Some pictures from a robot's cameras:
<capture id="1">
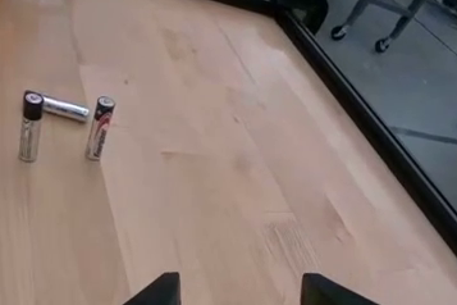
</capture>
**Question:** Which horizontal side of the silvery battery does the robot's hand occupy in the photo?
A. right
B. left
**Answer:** A. right

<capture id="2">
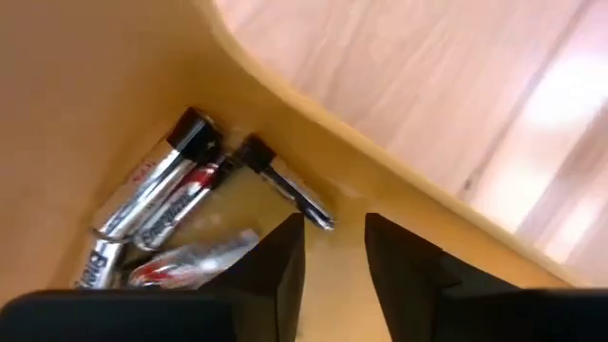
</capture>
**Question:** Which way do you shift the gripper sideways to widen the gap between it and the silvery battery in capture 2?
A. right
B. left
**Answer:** A. right

